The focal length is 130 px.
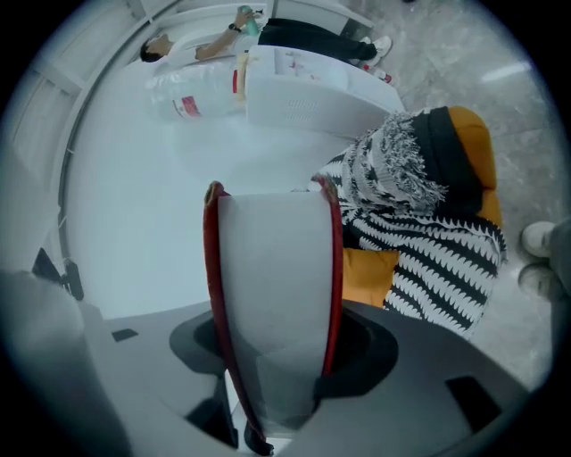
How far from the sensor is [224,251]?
0.07m

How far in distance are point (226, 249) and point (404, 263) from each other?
0.42m

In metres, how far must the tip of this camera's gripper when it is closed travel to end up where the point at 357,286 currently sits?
0.34

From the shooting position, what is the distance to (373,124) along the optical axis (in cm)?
47.0

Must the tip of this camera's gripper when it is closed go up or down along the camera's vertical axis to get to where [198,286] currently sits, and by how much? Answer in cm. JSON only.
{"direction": "down", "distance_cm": 23.5}

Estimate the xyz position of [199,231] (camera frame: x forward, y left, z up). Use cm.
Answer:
(55.4, 39.3, -1.4)

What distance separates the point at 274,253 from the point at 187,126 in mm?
796

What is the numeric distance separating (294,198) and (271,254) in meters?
0.03

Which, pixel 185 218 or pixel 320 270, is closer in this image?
pixel 320 270

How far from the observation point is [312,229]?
0.07 meters

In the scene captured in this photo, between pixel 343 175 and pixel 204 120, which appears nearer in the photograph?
pixel 343 175

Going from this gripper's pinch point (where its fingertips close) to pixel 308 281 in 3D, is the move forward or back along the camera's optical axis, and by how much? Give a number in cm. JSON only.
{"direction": "back", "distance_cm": 3.8}

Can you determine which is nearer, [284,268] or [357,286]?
[284,268]

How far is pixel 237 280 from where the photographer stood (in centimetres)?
6.7

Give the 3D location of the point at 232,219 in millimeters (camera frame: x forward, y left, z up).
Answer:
(70, 29, 5)

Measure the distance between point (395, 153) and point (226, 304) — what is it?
276mm

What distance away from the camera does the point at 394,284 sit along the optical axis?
12.16 inches

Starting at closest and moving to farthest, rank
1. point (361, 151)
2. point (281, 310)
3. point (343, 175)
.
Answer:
point (281, 310) < point (361, 151) < point (343, 175)

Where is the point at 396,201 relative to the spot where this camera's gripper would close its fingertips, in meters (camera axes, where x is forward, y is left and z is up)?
(0.131, -0.245, 0.111)

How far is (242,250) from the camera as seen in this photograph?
0.224 ft

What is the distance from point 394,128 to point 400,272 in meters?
0.35

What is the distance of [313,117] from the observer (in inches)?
19.21

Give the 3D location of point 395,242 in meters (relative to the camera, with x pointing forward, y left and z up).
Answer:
(0.306, -0.301, -0.038)

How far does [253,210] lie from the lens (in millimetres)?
70

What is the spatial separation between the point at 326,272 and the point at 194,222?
2.130 ft

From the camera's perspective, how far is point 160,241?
0.52 metres

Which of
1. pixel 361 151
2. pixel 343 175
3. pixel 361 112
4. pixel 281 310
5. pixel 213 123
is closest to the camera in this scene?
pixel 281 310
